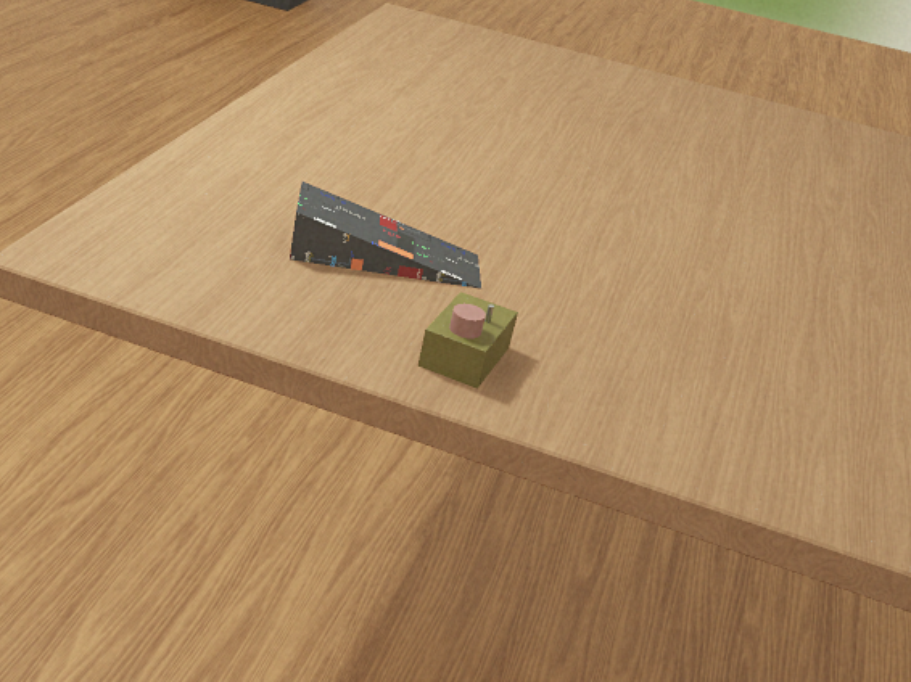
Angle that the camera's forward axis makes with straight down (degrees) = 60 deg
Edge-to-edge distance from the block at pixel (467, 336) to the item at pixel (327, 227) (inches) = 3 in
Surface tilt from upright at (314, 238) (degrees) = 0 deg
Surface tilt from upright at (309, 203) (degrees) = 75 deg
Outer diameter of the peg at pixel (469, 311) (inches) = 1 in
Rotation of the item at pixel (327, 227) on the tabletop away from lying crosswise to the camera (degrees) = 2 deg
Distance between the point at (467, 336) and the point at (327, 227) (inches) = 7 in
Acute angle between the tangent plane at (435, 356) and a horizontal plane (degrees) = 90 deg
